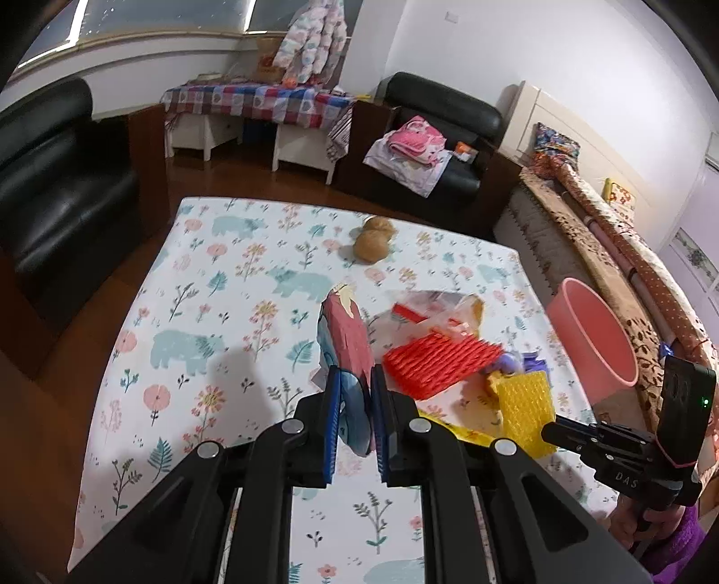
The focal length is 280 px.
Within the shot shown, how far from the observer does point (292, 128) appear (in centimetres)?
127.3

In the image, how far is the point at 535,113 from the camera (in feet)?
4.107

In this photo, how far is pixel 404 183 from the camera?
50.19 inches

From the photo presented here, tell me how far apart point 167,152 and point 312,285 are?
6.748ft

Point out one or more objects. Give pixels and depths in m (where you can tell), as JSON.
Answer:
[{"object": "pink bin", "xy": [593, 337]}, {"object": "red foam net", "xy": [438, 359]}, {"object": "yellow foam net", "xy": [525, 404]}, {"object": "wrapper", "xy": [345, 332], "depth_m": 0.130}, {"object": "floral tabletop", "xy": [201, 287], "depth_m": 0.230}]

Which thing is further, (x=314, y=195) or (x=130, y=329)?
(x=314, y=195)

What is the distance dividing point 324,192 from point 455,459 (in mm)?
1531

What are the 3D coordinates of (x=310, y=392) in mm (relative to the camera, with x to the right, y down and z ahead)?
(-34, 64, 195)

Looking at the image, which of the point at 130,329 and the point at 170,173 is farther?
the point at 170,173

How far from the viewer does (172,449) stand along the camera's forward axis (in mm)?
134

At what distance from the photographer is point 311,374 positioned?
8.10 inches

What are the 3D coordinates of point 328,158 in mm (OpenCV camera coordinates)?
(-159, -807, 1370)

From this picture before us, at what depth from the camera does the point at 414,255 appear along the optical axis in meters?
0.346

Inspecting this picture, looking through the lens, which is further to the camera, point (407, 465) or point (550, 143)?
point (550, 143)

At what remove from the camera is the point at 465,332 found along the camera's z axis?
9.48 inches

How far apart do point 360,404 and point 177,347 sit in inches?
6.29

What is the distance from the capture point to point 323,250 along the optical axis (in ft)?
1.004

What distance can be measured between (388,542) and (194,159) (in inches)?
82.54
